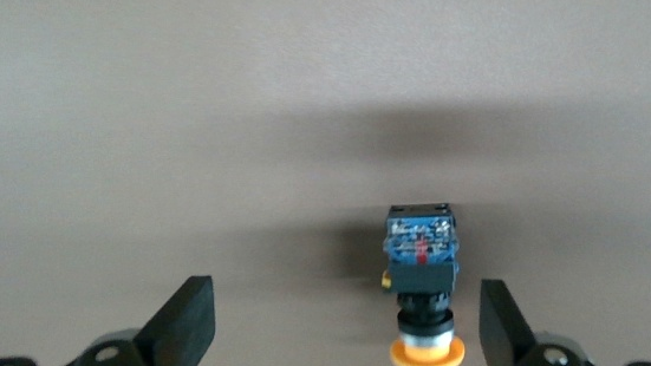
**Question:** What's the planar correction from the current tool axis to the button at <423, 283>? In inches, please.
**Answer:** right: 1.3 inches and down: 1.0 inches

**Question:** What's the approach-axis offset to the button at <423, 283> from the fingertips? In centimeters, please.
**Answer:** about 5.6 centimeters

